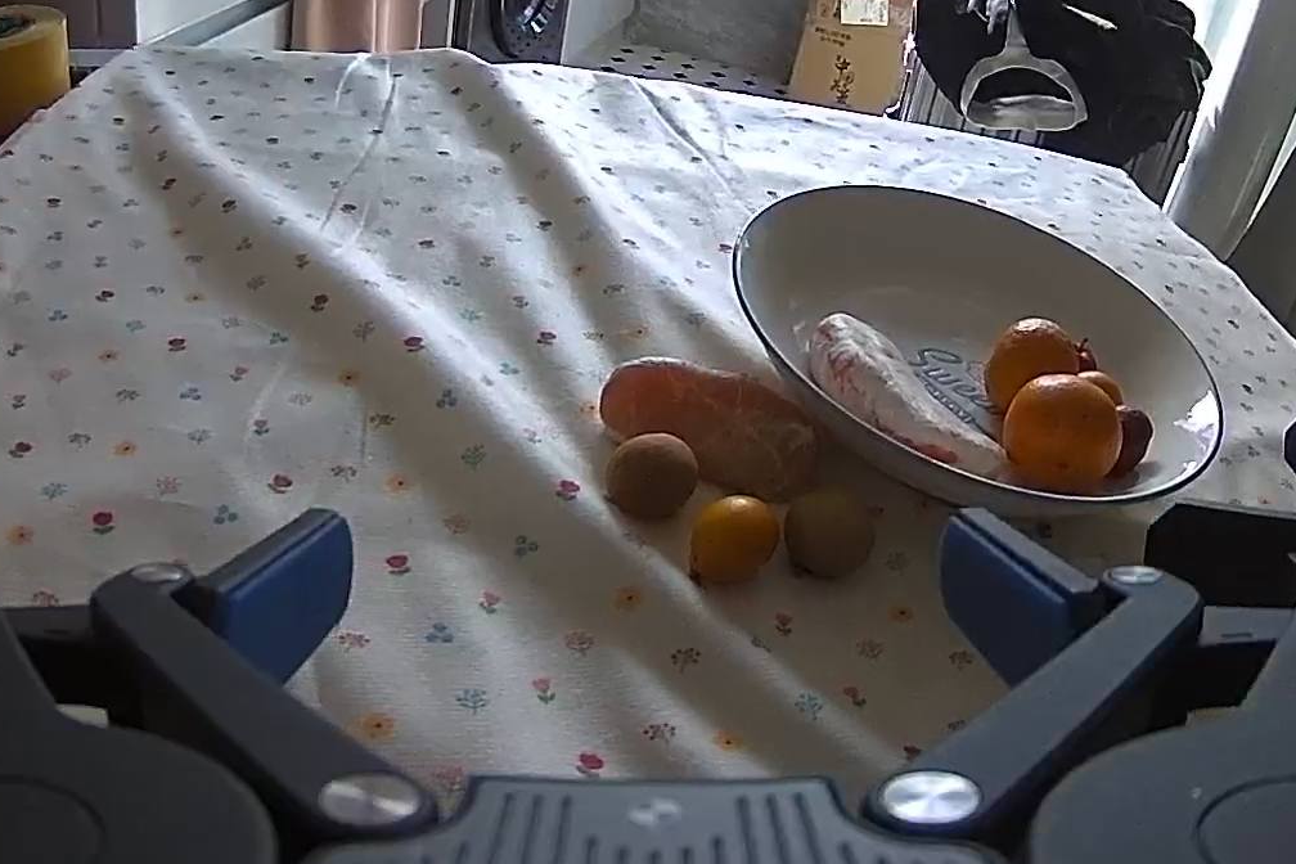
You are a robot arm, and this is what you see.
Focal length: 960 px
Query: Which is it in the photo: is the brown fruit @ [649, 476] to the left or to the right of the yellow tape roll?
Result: right
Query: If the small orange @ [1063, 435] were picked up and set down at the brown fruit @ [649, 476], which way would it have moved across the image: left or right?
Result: left
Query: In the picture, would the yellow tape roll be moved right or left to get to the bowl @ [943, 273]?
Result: right
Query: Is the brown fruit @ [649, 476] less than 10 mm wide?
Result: no
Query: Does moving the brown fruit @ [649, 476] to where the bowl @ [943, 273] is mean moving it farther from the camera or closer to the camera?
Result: farther
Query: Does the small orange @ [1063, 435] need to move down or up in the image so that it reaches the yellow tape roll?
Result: up
